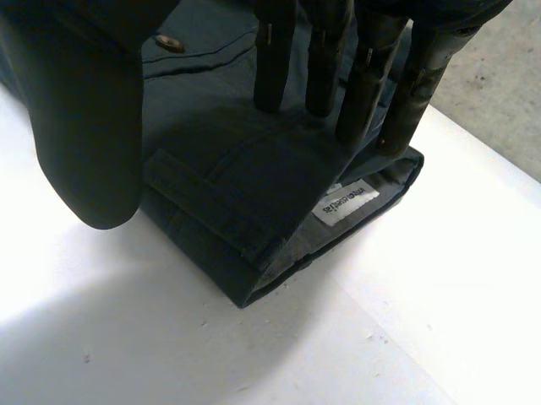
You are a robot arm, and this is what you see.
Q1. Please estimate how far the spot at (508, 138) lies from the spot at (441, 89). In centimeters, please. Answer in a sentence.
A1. Going straight from the spot at (508, 138) to the spot at (441, 89) covers 13.7 cm.

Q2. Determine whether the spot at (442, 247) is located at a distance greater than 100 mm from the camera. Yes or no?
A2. yes

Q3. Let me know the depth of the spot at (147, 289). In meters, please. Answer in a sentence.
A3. Measured from the camera, the spot at (147, 289) is 0.116 m away.

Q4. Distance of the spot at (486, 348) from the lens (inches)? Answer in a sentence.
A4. Relative to the camera, the spot at (486, 348) sits at a depth of 6.8 in.

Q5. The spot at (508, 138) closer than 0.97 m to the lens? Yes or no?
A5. yes

